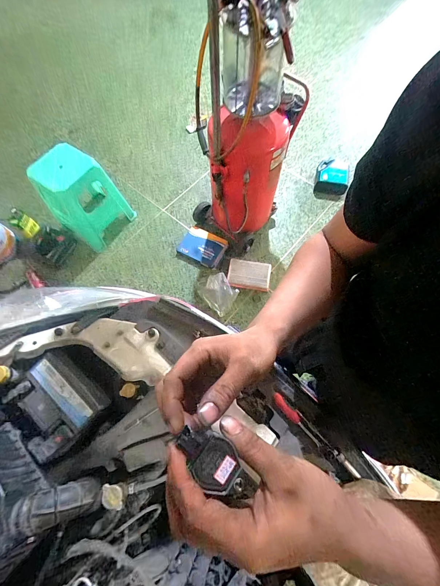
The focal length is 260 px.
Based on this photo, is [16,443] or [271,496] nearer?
[271,496]

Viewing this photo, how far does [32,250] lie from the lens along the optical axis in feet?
5.318

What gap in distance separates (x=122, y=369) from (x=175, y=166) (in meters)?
1.708

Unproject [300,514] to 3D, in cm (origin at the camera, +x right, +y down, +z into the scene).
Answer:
(5.7, 15.6, 18.2)

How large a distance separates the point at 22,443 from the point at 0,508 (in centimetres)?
15.9

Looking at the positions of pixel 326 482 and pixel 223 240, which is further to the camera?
pixel 223 240

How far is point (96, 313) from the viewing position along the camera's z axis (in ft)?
2.640

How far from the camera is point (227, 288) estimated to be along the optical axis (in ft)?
4.991

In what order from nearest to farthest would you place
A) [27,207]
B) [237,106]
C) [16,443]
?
[16,443] → [237,106] → [27,207]

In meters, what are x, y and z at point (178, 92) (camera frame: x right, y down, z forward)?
(-0.356, -1.707, 2.203)

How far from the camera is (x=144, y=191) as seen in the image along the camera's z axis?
5.870ft

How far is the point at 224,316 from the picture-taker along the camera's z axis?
1515mm

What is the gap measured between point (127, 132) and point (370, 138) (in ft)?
6.236

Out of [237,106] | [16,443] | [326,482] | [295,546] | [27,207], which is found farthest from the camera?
[27,207]

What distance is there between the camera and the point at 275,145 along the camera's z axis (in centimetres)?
115.9

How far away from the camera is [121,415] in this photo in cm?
74.7

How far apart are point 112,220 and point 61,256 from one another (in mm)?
375

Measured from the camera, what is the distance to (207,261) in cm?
161.3

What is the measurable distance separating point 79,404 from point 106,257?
44.20 inches

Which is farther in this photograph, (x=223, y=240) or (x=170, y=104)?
(x=170, y=104)

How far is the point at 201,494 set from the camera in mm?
185

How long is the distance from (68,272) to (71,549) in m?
1.377

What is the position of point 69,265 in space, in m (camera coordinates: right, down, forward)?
(-0.933, -0.172, 1.609)
